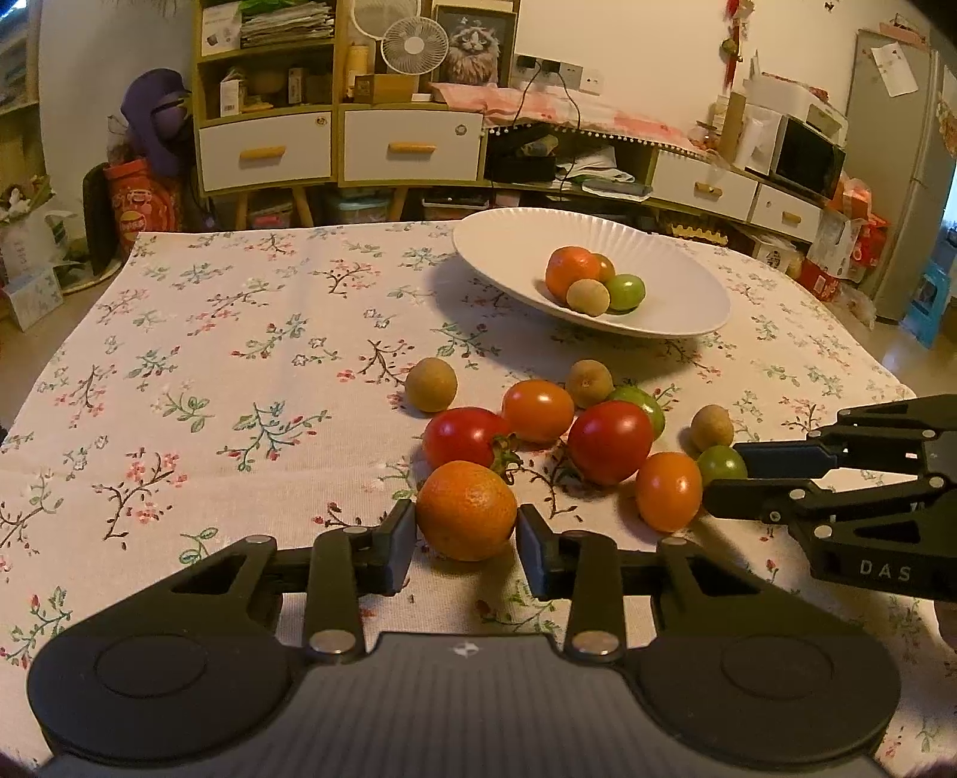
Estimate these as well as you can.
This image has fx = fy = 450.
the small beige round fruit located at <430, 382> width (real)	25 millimeters
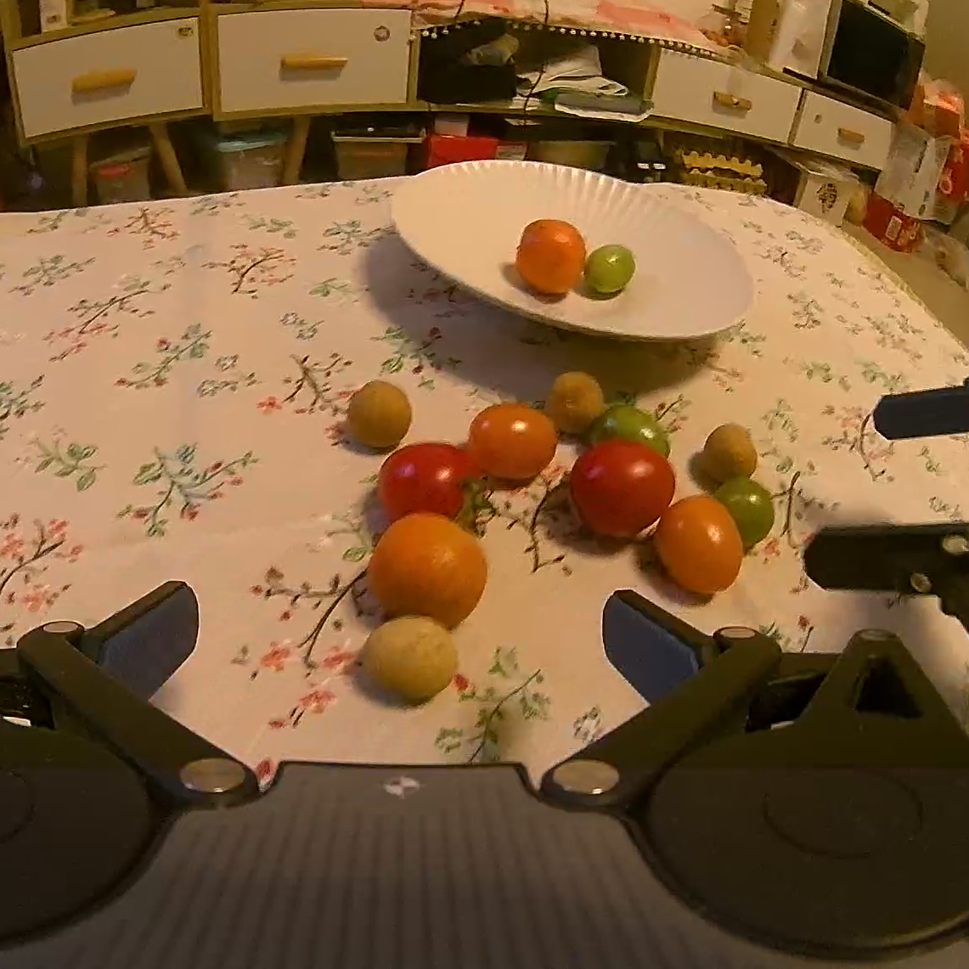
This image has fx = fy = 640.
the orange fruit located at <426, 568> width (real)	36 millimeters
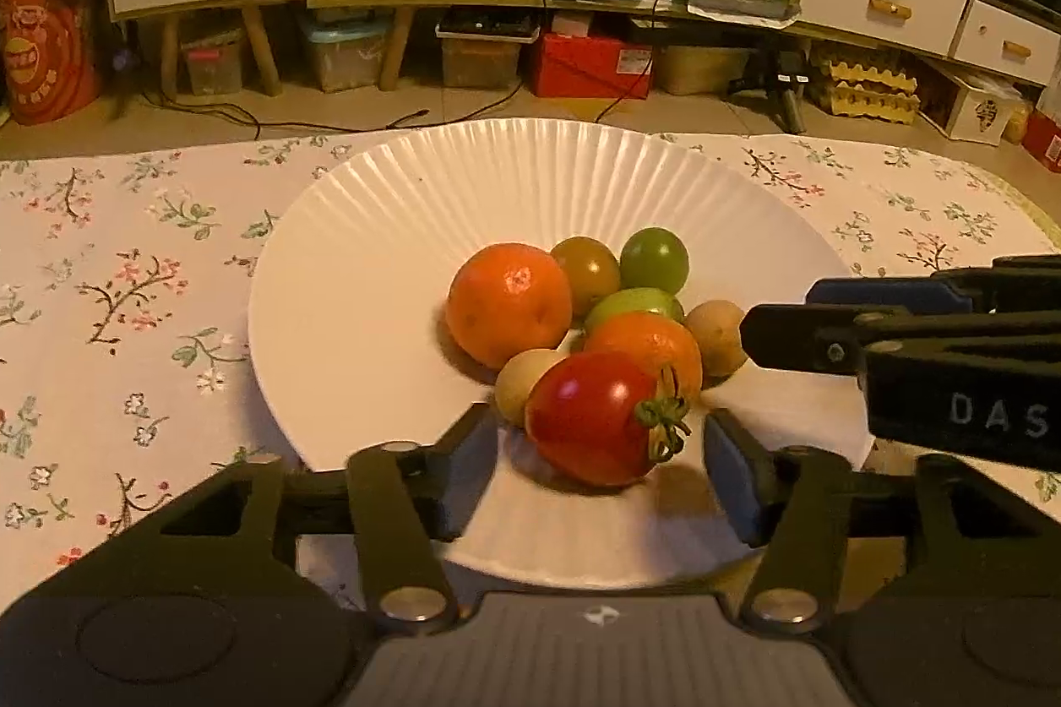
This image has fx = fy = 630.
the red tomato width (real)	36 millimeters
